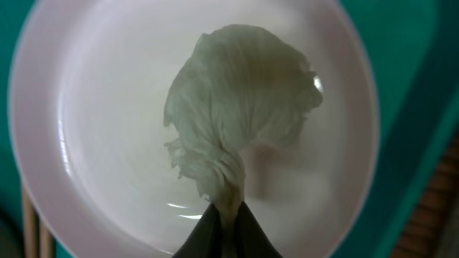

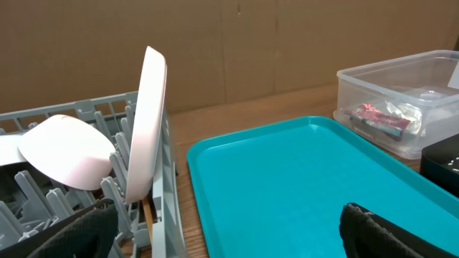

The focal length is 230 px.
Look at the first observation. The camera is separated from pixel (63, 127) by 137 millimetres.
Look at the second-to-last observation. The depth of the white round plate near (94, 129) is 136 millimetres.
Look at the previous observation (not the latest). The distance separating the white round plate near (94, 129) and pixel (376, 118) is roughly 150 millimetres.
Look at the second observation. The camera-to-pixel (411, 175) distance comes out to 326 millimetres.
